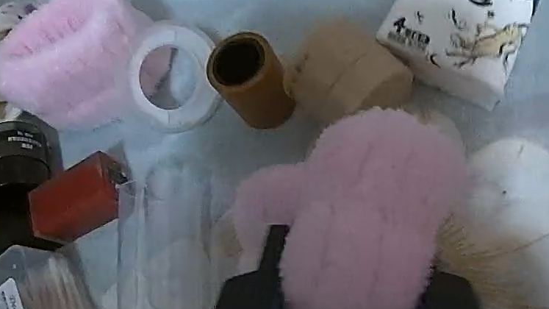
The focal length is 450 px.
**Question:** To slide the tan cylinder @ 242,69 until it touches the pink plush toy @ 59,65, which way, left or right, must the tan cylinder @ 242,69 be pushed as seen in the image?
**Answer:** left

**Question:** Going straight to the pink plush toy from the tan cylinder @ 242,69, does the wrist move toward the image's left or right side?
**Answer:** left

